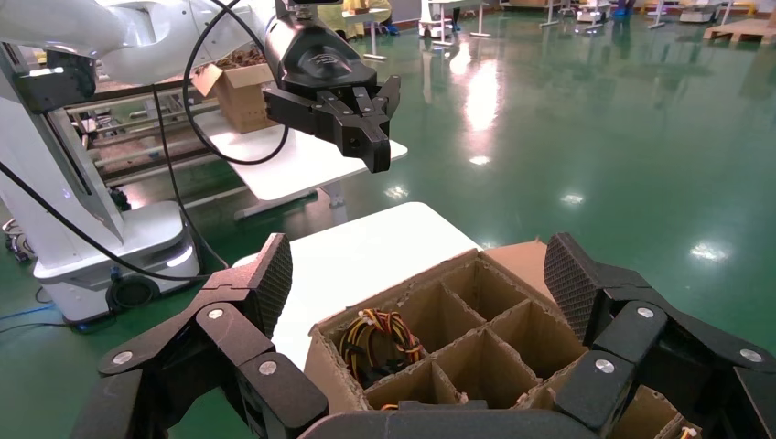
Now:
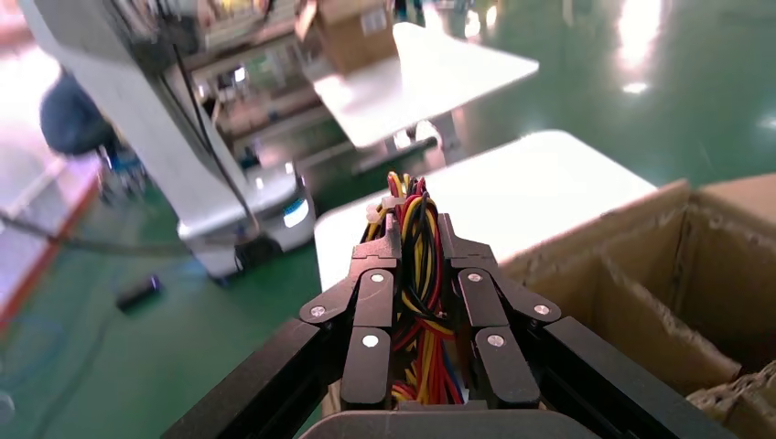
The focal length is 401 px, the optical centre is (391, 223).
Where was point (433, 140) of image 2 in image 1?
[314, 192]
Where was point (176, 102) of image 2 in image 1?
[58, 141]
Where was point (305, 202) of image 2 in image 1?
[188, 244]
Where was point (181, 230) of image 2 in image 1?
[37, 271]
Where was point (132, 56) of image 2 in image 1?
[14, 89]
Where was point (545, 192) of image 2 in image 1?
[411, 246]
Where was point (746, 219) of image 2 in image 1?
[495, 265]
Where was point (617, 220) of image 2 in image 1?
[447, 265]
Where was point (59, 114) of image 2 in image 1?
out of view
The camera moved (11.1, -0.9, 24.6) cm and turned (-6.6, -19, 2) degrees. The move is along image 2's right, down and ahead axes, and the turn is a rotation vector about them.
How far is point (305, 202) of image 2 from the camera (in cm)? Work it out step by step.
In image 1: (188, 244)
Lens distortion: small
With the camera's turn undone = (188, 244) rotated by (6.6, 19, -2) degrees = (336, 202)
Parallax in x = 336 - 305 = 31 px
Pixels from centre = 336 - 391 = -55 px
Depth = (focal length * move right - pixels from centre * move ahead) / parallax = (401 * 11.1 - (-55) * 24.6) / 31 = (4451.1 - (-1353)) / 31 = 5804.1 / 31 = 187.2 cm
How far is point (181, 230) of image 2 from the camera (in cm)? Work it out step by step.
In image 1: (37, 271)
Lens distortion: small
With the camera's turn undone = (37, 271) rotated by (6.6, 19, -2) degrees = (228, 227)
Parallax in x = 228 - 181 = 47 px
Pixels from centre = 228 - 391 = -163 px
Depth = (focal length * move right - pixels from centre * move ahead) / parallax = (401 * 11.1 - (-163) * 24.6) / 47 = (4451.1 - (-4009.8)) / 47 = 8460.9 / 47 = 180.0 cm
